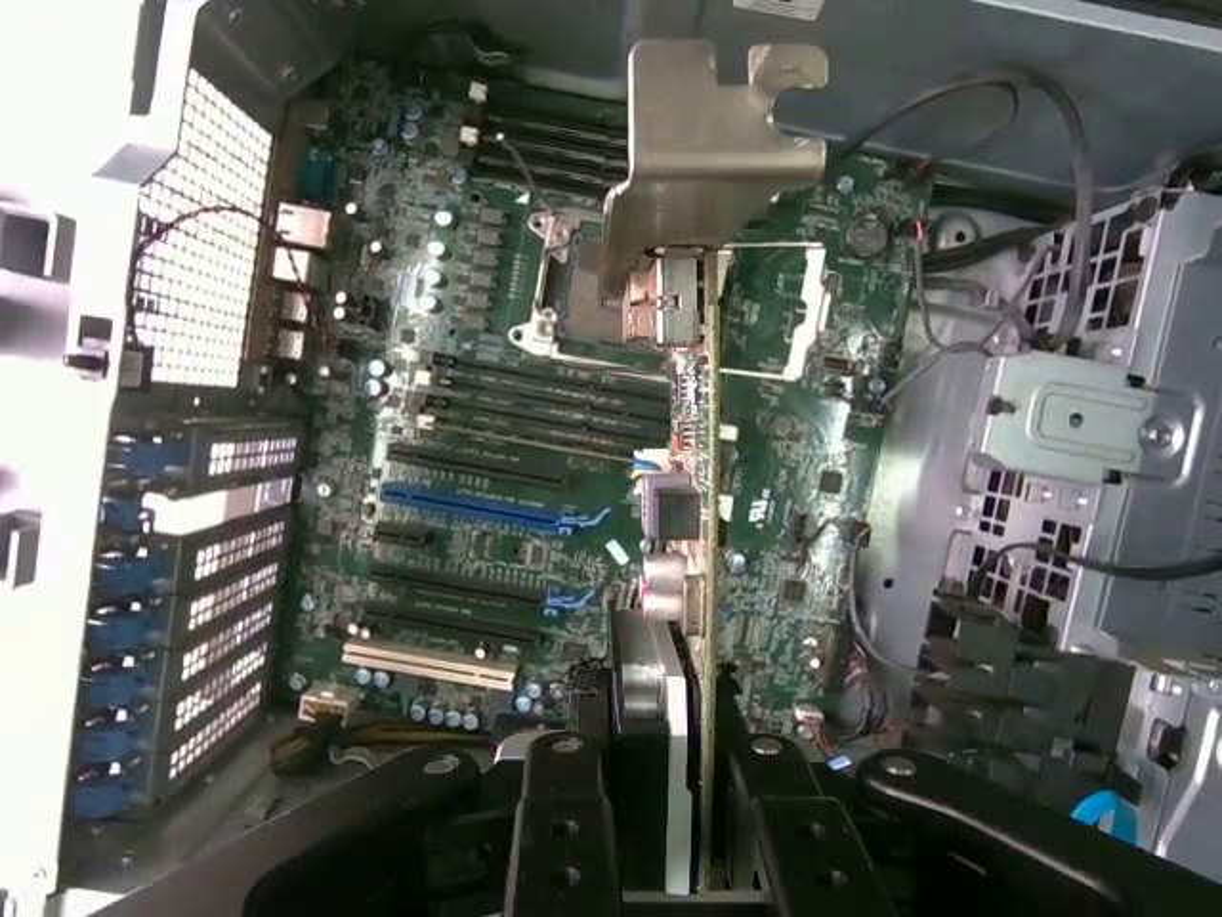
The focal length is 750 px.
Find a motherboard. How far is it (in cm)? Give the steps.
Pixel: (493, 405)
Opposite edges: (517, 717), (618, 105)
Size in the image = √((618 - 517)² + (717 - 105)²) = 620 px
Actual size ≈ 31.0 cm
Distance from the camera = focal length · actual size / size in the image = 750 · 31.0 / 620 = 37.5 cm
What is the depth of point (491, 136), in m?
0.36
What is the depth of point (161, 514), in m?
0.27
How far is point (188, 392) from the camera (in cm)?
29.7
